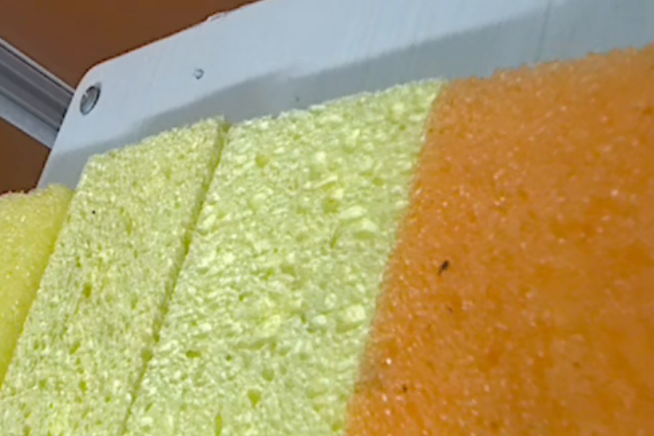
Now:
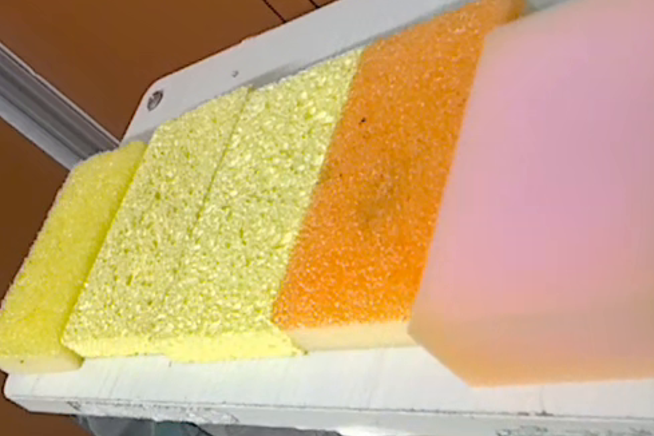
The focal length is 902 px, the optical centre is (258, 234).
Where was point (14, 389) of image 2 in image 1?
out of view
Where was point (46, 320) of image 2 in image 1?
out of view
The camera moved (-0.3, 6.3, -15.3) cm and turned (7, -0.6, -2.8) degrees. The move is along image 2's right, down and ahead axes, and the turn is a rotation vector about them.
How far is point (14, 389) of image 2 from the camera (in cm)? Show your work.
Same point in image 1: out of view, so can't triangulate
Estimated depth ~ 45.8 cm
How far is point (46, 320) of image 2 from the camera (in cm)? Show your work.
Same point in image 1: out of view, so can't triangulate
Estimated depth ~ 42.4 cm
